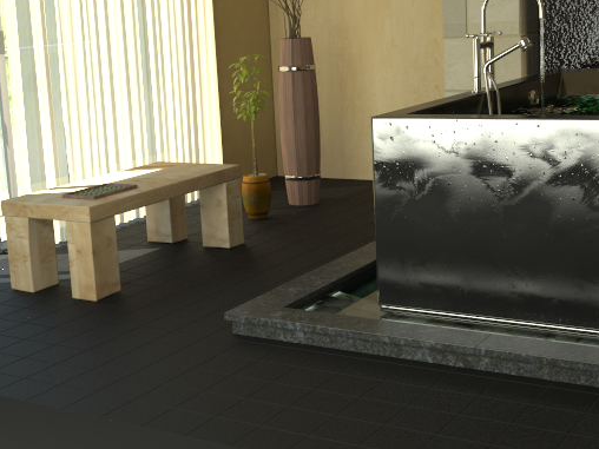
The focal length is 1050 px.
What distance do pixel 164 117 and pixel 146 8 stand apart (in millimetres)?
640

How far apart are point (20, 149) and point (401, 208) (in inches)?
87.2

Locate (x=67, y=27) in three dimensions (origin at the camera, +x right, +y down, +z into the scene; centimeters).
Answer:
(-120, -102, 535)

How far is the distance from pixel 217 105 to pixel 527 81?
2255 mm

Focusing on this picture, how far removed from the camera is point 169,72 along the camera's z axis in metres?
6.08

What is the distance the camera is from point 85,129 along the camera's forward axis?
5.53 m

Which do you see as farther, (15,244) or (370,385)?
(15,244)

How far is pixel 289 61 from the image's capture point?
5982 millimetres

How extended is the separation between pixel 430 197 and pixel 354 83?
3.22 metres

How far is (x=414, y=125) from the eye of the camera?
145 inches

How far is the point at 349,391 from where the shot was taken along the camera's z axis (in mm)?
3199

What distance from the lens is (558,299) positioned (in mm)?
3558

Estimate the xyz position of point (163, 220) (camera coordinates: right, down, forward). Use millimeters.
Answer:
(-696, -18, 5310)

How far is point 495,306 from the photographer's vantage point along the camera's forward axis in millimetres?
3679

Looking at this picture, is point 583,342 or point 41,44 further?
point 41,44

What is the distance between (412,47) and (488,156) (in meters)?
3.12

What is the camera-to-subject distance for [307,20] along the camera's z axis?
6.91 metres

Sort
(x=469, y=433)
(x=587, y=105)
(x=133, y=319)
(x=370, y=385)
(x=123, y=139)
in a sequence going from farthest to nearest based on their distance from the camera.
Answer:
(x=123, y=139) → (x=587, y=105) → (x=133, y=319) → (x=370, y=385) → (x=469, y=433)

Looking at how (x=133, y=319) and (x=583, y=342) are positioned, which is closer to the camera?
(x=583, y=342)

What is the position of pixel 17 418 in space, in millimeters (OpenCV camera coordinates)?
(-842, 580, 3098)

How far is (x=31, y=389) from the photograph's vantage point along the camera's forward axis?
10.9 feet

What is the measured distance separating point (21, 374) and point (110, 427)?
0.62 m

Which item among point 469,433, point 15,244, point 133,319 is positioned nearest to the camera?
point 469,433
